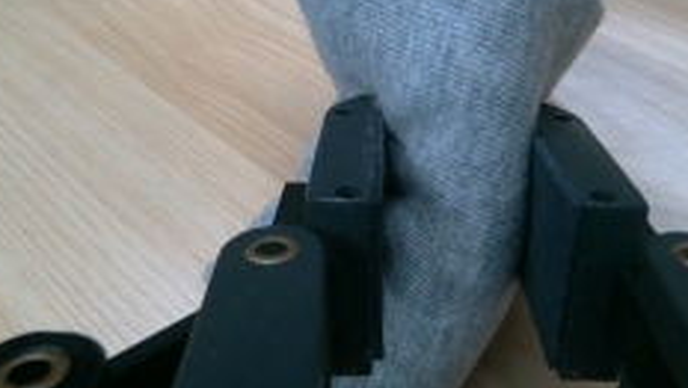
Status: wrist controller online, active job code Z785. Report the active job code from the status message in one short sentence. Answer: The active job code is Z785.
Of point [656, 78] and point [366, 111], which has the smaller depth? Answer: I'd say point [366, 111].
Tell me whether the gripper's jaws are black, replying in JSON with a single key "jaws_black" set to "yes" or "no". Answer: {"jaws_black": "yes"}
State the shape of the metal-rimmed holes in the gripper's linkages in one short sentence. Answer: The metal-rimmed holes are round.
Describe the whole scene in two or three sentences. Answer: A black two-jawed gripper has its jaws on either side of a bunched piece of grey fabric. Beneath it is a light brown surface with visible wood grain.
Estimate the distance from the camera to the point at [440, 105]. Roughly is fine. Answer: 0.08 meters from the camera.
